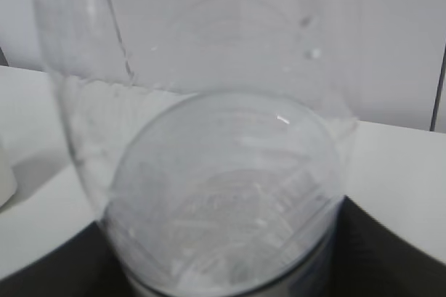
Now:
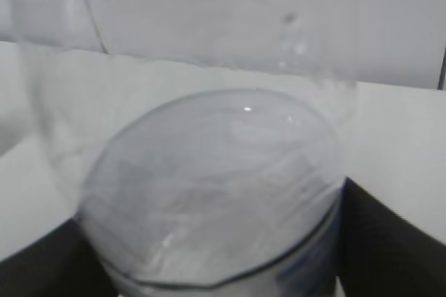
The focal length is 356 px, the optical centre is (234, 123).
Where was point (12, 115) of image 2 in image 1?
[54, 149]
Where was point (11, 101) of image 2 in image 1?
[52, 136]
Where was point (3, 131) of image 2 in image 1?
[46, 163]
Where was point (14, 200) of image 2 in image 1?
[62, 224]
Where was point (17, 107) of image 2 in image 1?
[58, 142]
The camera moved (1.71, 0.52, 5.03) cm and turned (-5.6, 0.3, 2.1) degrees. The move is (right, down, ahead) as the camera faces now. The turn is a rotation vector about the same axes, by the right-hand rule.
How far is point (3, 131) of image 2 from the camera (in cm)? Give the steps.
Match in image 1: (46, 163)
Lens distortion: small
With the camera's turn undone = (46, 163) rotated by (5.6, -0.3, -2.1) degrees = (46, 135)
Shift in x = 46 - 3 = 43 px
Pixels from centre = 46 - 234 = -188 px
Depth = (focal length * move right - pixels from centre * move ahead) / shift = (356 * 1.71 - (-188) * 5.03) / 43 = (608.76 - (-945.64)) / 43 = 1554.4 / 43 = 36.1 cm
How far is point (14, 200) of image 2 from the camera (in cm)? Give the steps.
Match in image 1: (62, 224)
Lens distortion: small
With the camera's turn undone = (62, 224) rotated by (5.6, -0.3, -2.1) degrees = (67, 194)
Shift in x = 67 - 14 = 53 px
Pixels from centre = 67 - 234 = -167 px
Depth = (focal length * move right - pixels from centre * move ahead) / shift = (356 * 1.71 - (-167) * 5.03) / 53 = (608.76 - (-840.01)) / 53 = 1448.77 / 53 = 27.3 cm
